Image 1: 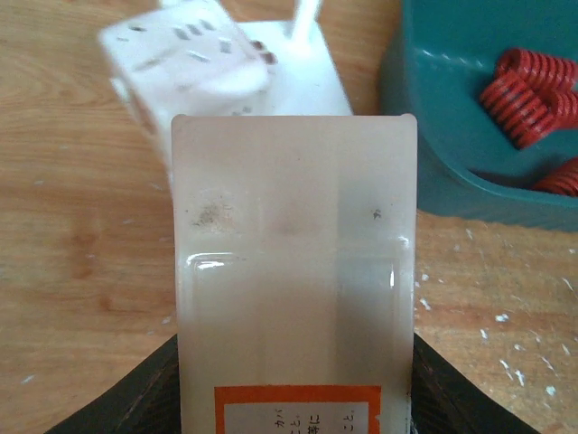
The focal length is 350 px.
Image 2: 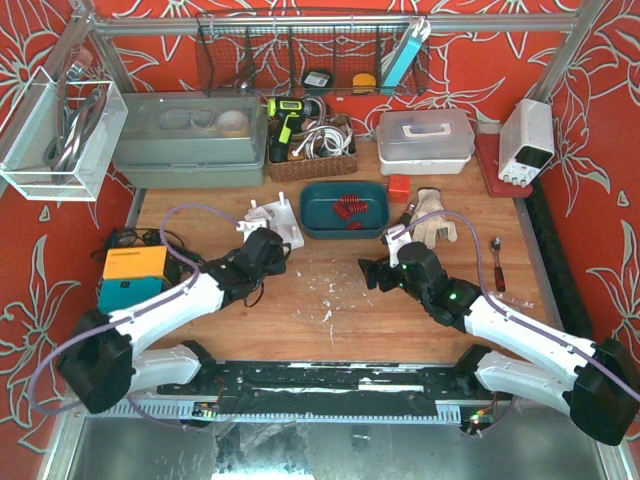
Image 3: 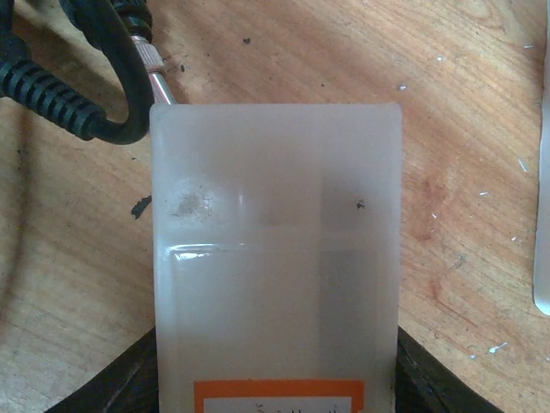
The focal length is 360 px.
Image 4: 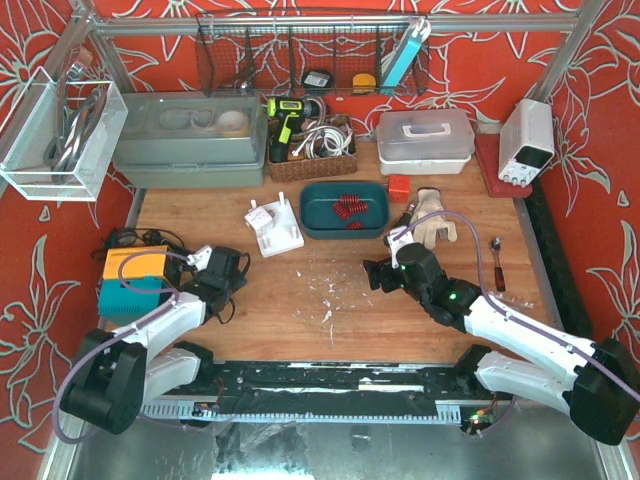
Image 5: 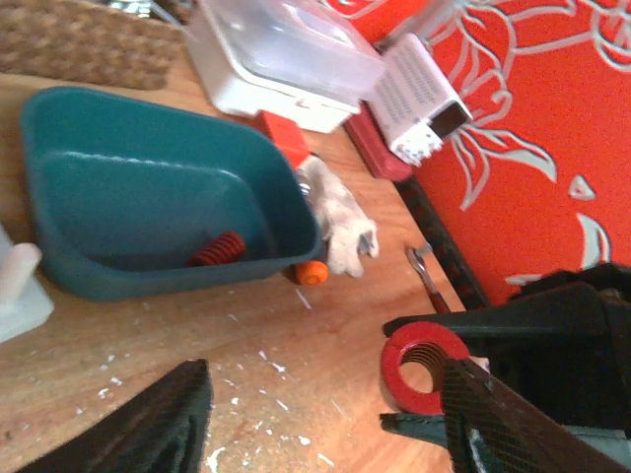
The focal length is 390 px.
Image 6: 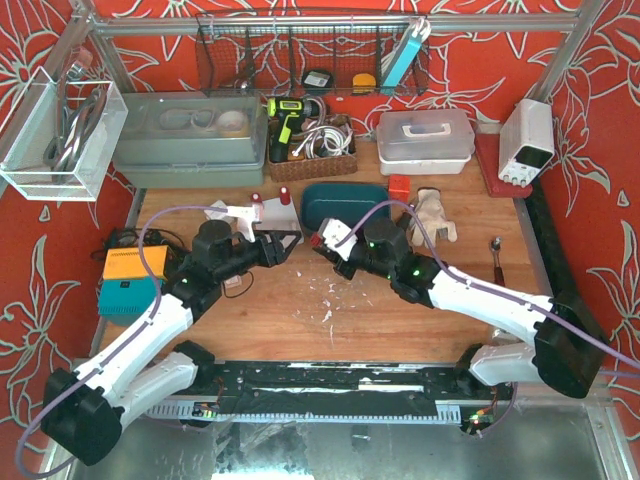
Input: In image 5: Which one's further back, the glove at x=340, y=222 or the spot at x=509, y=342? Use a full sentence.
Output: In terms of distance to the camera, between the glove at x=340, y=222 and the spot at x=509, y=342 the larger belongs to the glove at x=340, y=222.
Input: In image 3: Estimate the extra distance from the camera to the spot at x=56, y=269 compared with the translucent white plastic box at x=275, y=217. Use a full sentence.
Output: How much farther the spot at x=56, y=269 is than the translucent white plastic box at x=275, y=217 from the camera: 1.2 inches.
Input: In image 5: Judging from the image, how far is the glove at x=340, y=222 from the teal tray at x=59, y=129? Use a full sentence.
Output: The distance from the glove at x=340, y=222 to the teal tray at x=59, y=129 is 12.2 inches.
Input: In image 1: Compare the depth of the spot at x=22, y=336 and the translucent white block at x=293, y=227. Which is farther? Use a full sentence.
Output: Between the spot at x=22, y=336 and the translucent white block at x=293, y=227, the one lying at greater depth is the spot at x=22, y=336.
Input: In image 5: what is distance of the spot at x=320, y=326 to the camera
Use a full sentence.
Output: The spot at x=320, y=326 has a depth from the camera of 16.7 inches.
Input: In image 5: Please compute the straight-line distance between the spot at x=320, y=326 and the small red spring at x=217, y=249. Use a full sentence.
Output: The straight-line distance between the spot at x=320, y=326 and the small red spring at x=217, y=249 is 5.9 inches.
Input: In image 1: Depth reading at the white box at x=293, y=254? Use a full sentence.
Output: The white box at x=293, y=254 lies at roughly 2.8 inches from the camera.
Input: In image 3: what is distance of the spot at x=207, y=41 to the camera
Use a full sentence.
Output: The spot at x=207, y=41 appears at a camera distance of 4.9 inches.
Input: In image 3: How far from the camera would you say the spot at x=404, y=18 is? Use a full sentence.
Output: The camera is separated from the spot at x=404, y=18 by 5.8 inches.
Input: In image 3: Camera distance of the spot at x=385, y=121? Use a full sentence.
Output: The camera sees the spot at x=385, y=121 at a depth of 2.8 inches.
